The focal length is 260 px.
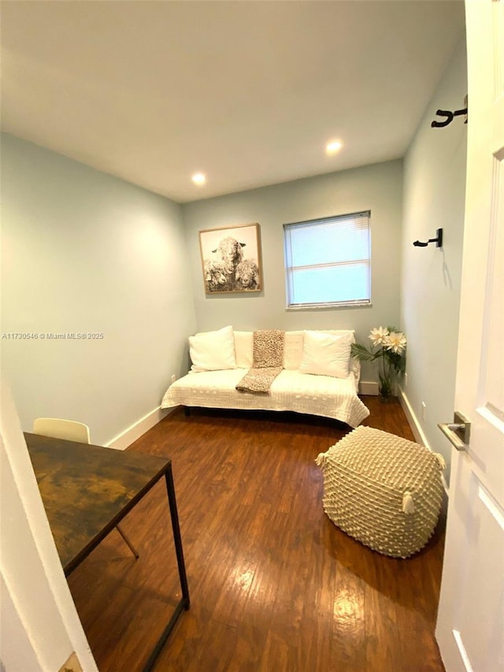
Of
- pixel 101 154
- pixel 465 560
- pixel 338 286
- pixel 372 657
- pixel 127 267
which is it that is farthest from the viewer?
pixel 338 286

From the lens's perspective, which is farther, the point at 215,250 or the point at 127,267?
the point at 215,250

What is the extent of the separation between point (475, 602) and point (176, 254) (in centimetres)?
342

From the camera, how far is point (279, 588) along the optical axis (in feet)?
4.05

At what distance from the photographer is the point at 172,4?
1010mm

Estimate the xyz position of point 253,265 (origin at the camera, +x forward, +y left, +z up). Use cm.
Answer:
(321, -2, 87)

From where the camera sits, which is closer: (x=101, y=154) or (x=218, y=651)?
(x=218, y=651)

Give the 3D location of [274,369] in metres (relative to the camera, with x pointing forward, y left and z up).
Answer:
(3.02, -0.26, -0.38)

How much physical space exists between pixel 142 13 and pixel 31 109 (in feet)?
3.10

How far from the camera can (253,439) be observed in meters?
2.47

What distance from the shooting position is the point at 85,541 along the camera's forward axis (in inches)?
30.3

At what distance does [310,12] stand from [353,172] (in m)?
1.86

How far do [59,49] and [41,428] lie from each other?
1.83m

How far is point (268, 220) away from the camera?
3.08 m

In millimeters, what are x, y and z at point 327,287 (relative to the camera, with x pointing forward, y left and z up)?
(3104, -890, 578)

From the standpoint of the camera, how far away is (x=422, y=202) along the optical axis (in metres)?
1.92

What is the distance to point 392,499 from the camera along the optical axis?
1.25 m

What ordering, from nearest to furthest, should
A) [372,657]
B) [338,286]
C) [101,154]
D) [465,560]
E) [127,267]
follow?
[465,560] < [372,657] < [101,154] < [127,267] < [338,286]

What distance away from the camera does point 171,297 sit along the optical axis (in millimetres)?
3139

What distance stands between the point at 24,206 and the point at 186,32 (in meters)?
1.46

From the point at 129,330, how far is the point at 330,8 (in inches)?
98.1

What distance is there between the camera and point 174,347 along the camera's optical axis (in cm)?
319

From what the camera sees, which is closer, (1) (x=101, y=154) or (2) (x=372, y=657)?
(2) (x=372, y=657)
